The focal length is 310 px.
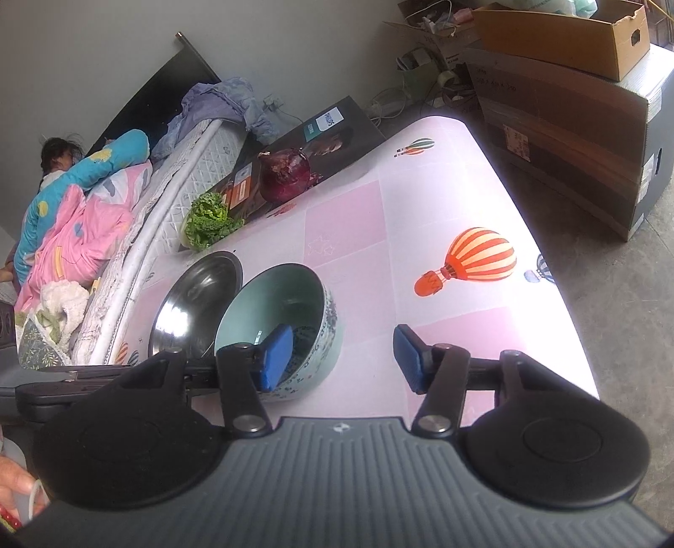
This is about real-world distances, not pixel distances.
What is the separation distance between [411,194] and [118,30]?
79.33 inches

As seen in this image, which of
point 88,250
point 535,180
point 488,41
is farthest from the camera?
point 535,180

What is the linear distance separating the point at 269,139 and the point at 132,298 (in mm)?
1222

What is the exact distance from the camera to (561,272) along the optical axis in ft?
2.096

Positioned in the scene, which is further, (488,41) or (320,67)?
(320,67)

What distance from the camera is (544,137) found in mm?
653

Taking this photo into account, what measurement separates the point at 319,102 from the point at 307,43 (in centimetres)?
36.0

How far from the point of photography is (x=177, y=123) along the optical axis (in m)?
1.302

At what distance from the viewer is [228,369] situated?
0.258 ft

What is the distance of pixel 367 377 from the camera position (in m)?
0.224

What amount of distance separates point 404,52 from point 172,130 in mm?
1258

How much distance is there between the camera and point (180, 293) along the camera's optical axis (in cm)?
38.0

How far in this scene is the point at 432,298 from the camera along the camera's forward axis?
237 mm

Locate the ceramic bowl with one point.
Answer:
(291, 307)

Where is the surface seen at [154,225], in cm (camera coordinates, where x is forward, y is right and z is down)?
(79.5, -54.5, -9.2)

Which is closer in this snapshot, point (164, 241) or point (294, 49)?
point (164, 241)

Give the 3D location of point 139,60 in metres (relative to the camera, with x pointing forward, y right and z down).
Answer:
(1.278, -1.183, -1.145)

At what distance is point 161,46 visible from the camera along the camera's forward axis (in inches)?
49.24
